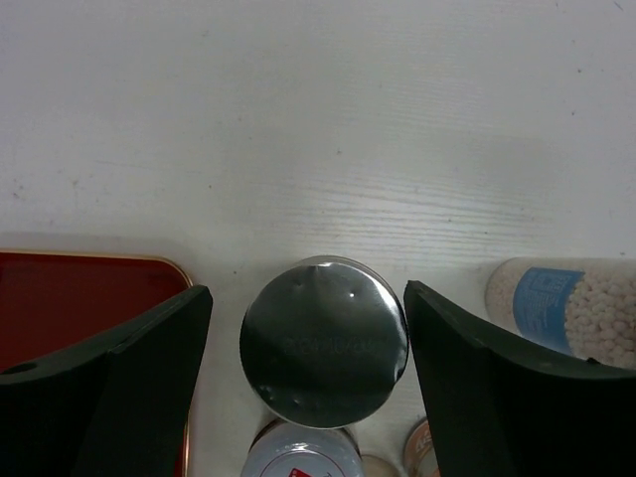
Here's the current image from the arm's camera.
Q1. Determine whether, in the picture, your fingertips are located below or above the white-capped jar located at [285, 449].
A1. above

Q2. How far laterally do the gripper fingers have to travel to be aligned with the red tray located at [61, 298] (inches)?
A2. 7.1 left

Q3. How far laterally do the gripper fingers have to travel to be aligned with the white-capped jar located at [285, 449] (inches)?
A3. 0.5 left

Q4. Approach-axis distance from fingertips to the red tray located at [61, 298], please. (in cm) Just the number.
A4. 6.8

